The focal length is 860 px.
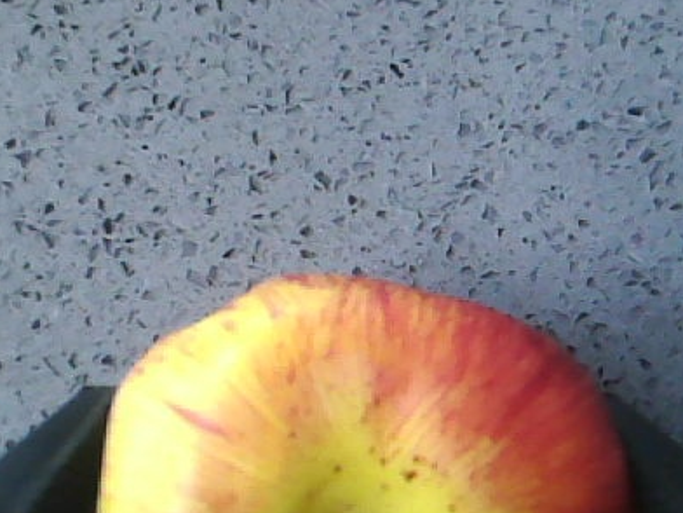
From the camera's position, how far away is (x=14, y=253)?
15.7 cm

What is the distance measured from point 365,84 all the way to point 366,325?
82 millimetres

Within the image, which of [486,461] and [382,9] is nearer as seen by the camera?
[486,461]

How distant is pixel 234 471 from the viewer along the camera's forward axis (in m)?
0.087

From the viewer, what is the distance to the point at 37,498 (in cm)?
8.8

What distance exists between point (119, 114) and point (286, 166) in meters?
0.033

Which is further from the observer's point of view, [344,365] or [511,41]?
[511,41]

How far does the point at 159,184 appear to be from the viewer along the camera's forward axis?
0.160 meters

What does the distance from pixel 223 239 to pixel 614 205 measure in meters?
0.074

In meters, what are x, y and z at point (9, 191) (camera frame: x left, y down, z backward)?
(0.061, -0.012, -0.159)

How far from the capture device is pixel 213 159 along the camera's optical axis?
161 millimetres

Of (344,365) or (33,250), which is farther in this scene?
(33,250)

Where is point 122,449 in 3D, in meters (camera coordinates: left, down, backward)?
(0.023, 0.021, -0.093)

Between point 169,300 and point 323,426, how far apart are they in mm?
73

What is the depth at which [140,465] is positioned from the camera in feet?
0.295

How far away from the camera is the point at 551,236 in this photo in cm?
16.1

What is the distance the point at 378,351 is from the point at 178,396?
2.2cm

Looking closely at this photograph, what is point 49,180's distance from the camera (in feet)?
0.522

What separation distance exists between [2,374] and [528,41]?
115 millimetres

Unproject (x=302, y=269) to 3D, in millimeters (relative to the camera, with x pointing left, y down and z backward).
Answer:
(7, 2, -158)

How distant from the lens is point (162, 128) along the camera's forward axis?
16.1 centimetres
